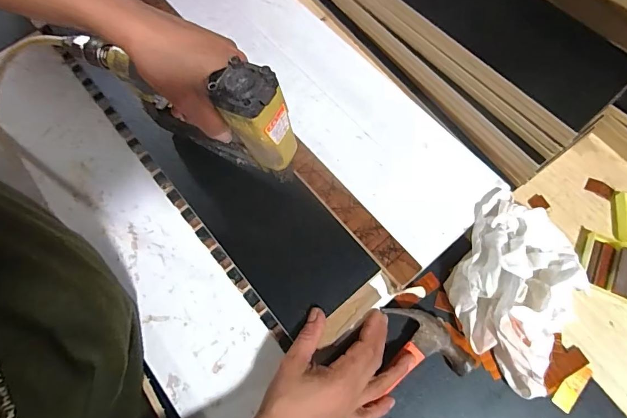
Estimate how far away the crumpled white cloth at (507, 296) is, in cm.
39.3
